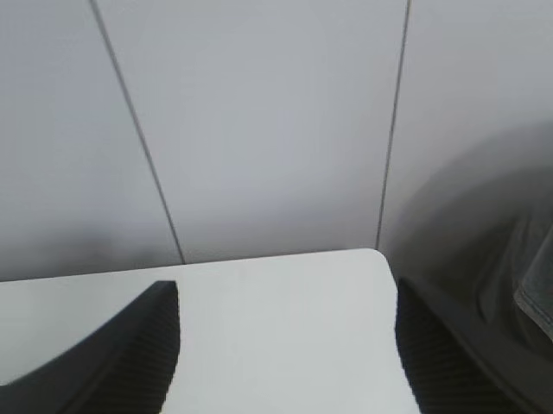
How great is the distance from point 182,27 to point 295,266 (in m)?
0.429

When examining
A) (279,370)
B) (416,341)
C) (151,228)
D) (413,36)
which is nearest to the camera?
(416,341)

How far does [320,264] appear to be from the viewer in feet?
2.505

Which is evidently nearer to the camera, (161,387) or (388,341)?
(161,387)

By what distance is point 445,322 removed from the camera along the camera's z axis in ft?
0.303

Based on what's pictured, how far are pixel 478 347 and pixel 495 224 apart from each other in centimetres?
79.1

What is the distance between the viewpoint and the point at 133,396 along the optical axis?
8.9cm

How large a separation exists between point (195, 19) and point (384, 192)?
0.389m

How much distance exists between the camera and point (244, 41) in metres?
0.512

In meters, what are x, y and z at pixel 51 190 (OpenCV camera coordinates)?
(-0.328, -0.010, 0.643)

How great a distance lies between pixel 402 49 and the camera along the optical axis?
539 millimetres

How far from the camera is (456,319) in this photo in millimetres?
93

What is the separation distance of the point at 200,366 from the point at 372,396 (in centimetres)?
23.4

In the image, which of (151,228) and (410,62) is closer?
(410,62)

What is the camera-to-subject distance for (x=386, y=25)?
516mm

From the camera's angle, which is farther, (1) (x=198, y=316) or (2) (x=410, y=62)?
(1) (x=198, y=316)

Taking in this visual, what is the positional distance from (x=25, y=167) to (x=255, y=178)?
1.035 feet

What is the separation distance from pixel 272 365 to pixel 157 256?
0.920 ft

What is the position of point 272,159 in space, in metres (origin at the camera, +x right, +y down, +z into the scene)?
(-0.010, -0.054, 0.640)

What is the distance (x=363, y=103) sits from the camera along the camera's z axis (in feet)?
1.932

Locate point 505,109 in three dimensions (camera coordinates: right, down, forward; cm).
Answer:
(31.2, -12.3, 61.9)

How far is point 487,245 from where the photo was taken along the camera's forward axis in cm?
83.2

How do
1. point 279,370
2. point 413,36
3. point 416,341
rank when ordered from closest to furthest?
point 416,341
point 413,36
point 279,370
